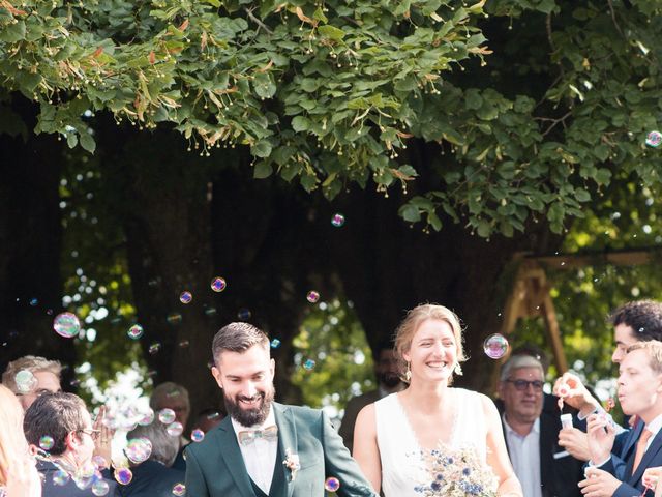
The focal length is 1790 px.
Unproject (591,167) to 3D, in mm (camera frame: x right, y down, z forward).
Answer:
(1648, -514, 11368)

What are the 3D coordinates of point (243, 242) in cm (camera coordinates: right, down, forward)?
(-83, -5, 1714)

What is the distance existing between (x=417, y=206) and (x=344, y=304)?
409 inches

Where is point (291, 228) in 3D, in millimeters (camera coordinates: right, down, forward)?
(-389, -197, 17516)

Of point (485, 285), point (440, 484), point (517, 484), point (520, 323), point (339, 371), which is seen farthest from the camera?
point (339, 371)

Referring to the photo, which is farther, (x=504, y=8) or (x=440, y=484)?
(x=504, y=8)

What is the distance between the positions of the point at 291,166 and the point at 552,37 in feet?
7.24

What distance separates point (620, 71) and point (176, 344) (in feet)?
15.6

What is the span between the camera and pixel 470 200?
37.2 ft

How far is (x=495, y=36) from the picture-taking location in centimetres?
1313

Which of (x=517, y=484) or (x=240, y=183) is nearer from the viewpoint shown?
(x=517, y=484)

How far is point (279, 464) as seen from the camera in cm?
723

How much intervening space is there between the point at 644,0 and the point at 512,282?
379cm

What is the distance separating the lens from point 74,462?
24.1 feet

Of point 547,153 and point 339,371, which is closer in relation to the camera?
point 547,153

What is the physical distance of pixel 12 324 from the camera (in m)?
14.5

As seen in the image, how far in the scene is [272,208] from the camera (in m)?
17.3

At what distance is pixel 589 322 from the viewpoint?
71.6 feet

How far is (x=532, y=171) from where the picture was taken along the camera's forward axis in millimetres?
11401

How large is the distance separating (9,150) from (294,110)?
5143mm

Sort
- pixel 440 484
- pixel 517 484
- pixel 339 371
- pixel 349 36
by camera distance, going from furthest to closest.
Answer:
pixel 339 371
pixel 349 36
pixel 517 484
pixel 440 484

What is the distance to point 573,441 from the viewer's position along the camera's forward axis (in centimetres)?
860

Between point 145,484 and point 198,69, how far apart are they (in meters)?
2.40
